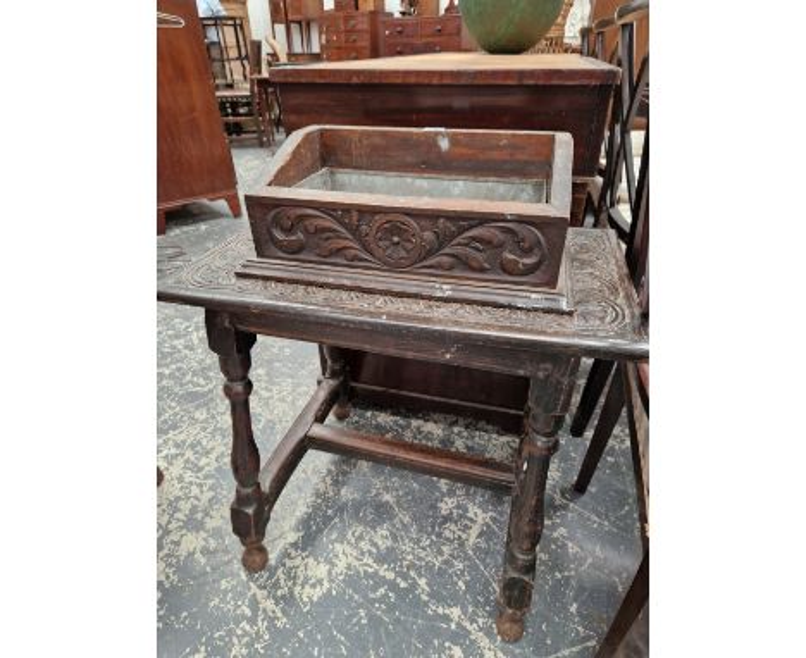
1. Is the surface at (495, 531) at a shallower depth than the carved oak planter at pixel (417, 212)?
No.
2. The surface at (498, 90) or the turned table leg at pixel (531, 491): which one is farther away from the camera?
surface at (498, 90)
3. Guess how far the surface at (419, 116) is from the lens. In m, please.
1.276
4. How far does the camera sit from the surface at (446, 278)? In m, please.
0.772
